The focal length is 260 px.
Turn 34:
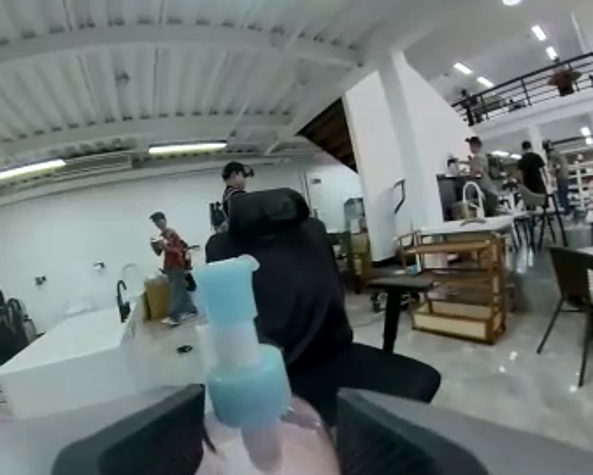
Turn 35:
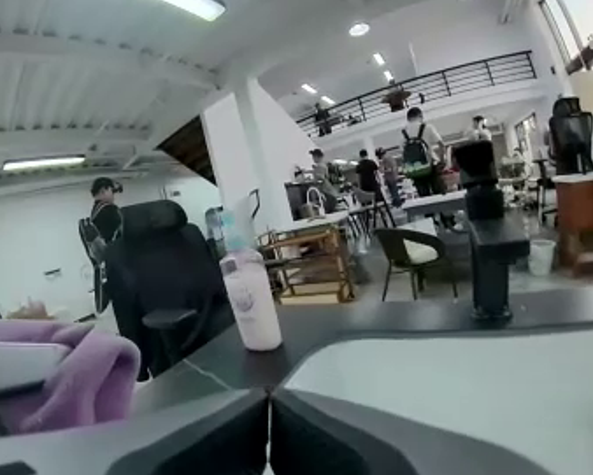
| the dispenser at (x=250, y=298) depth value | 0.33 meters |
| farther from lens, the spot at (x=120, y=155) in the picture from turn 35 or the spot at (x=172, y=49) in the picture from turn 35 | The spot at (x=120, y=155) in the picture from turn 35 |
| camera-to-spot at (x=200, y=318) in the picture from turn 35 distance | 1.14 meters |
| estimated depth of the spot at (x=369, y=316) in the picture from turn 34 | 2.58 meters |
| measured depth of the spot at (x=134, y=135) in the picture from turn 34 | 3.22 meters |
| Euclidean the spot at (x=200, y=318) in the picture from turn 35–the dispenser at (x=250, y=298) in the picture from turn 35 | 0.95 meters |
